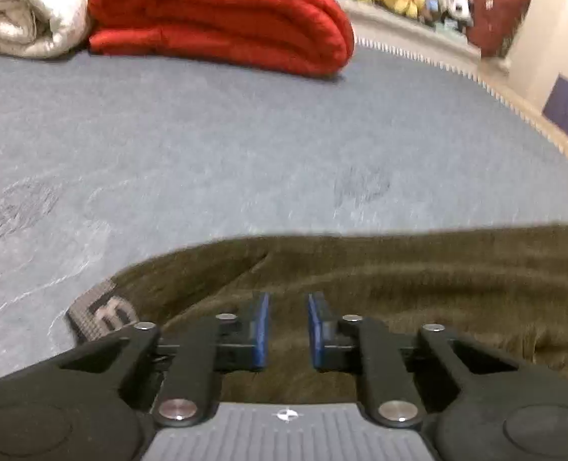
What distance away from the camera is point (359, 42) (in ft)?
4.384

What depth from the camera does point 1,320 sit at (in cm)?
23.6

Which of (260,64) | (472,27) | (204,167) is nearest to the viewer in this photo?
(204,167)

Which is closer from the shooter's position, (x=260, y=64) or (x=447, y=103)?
(x=260, y=64)

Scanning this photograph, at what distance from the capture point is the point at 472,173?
0.676m

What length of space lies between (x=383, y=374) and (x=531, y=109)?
1659mm

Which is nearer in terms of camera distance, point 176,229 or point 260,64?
point 176,229

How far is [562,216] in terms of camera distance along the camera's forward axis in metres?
0.663

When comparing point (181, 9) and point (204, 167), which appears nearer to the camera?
point (204, 167)

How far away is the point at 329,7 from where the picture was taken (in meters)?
0.726

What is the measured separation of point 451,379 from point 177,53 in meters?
0.841

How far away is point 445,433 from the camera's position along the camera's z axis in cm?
5.2

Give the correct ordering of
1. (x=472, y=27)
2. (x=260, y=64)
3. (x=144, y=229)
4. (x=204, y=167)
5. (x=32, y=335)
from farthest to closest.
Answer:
(x=472, y=27) → (x=260, y=64) → (x=204, y=167) → (x=144, y=229) → (x=32, y=335)

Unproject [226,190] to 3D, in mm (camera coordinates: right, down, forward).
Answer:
(-69, -47, 442)

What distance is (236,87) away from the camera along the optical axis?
693mm

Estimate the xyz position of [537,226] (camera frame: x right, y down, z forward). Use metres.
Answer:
(0.450, -0.002, 0.564)

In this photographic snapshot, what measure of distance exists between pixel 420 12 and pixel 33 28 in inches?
62.51

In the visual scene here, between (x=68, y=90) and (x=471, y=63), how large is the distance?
1686mm

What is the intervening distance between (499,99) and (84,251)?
1.613m

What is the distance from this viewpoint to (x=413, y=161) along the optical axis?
64.1cm

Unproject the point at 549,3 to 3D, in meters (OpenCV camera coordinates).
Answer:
(1.326, -1.112, 1.270)

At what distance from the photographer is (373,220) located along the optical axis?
47.7 cm

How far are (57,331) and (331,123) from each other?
0.567m
